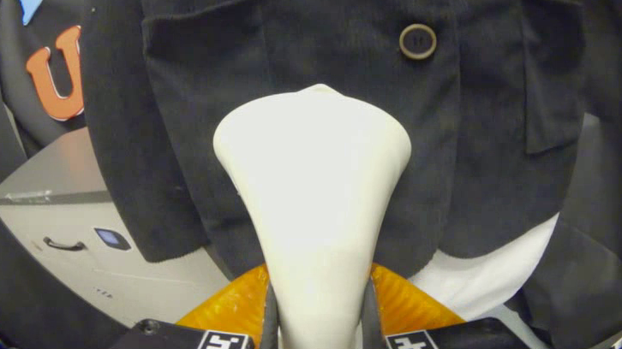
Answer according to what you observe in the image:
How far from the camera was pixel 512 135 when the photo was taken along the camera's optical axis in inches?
6.69

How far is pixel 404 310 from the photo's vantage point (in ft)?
0.304

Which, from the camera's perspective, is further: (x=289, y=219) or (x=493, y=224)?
(x=493, y=224)

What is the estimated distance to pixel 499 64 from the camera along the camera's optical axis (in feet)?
0.477

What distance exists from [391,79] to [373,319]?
0.467 ft

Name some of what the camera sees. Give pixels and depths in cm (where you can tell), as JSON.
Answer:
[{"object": "jacket", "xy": [300, 13], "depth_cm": 13.0}, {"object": "small square black-and-white marker", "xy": [222, 346], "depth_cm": 6.6}, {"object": "white garment", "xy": [484, 274]}, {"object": "garment steamer", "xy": [313, 201], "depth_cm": 11.9}, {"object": "pale grey cabinet", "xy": [69, 217]}]

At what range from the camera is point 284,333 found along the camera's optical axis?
10.5 centimetres

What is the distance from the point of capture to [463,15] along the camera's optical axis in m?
0.131

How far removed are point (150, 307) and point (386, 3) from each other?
489mm

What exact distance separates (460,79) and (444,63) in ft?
0.066

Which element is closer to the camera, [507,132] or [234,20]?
[234,20]

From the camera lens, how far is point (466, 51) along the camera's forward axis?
14.4 cm

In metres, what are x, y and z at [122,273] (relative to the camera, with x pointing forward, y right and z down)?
(0.279, -0.252, 0.158)

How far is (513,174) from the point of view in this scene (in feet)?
0.598

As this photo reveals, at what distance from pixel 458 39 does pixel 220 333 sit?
0.215 metres

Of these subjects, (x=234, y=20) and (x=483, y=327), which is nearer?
(x=483, y=327)

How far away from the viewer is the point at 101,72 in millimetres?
132

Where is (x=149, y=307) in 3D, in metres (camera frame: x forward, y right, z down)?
(0.313, -0.245, 0.237)
